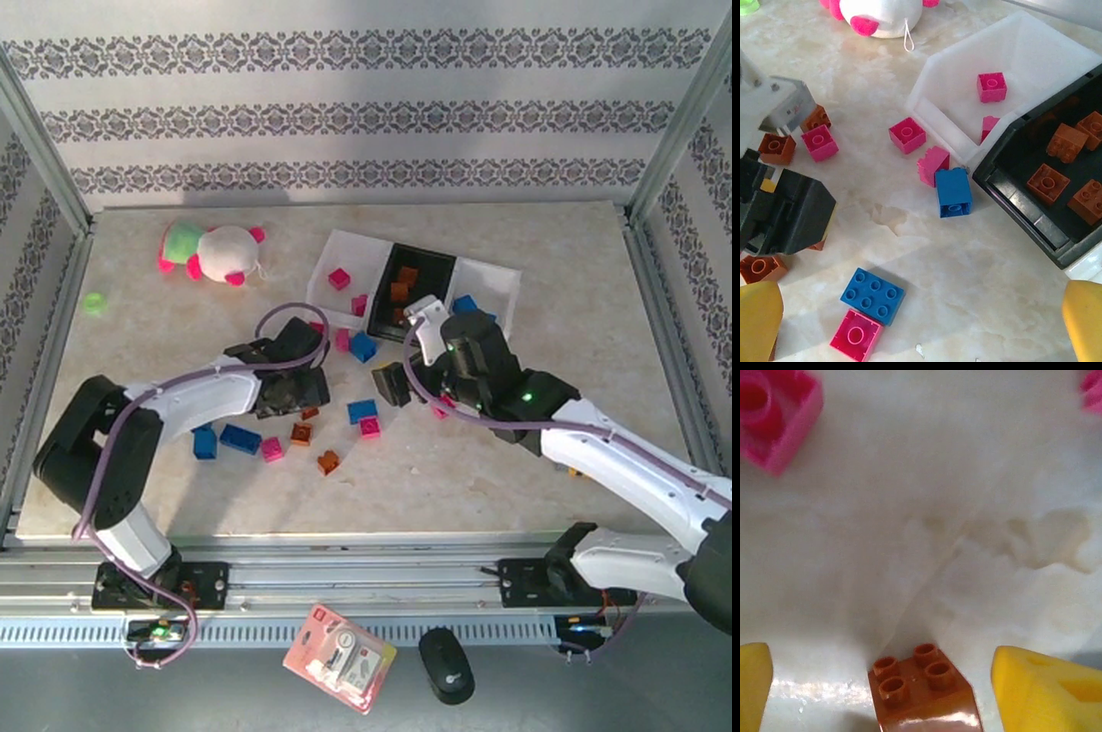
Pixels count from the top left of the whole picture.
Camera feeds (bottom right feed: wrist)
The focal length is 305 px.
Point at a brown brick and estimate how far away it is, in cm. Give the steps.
Location: (925, 697)
Endpoints: (875, 705), (969, 684)
Size in the image = sqrt((969 - 875)^2 + (705 - 684)^2) = 96 px
True size ≈ 3.2 cm
Distance from the camera = focal length * true size / size in the image = 305 * 3.2 / 96 = 10.2 cm
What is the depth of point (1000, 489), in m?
0.123
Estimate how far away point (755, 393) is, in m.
0.089
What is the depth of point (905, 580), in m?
0.121
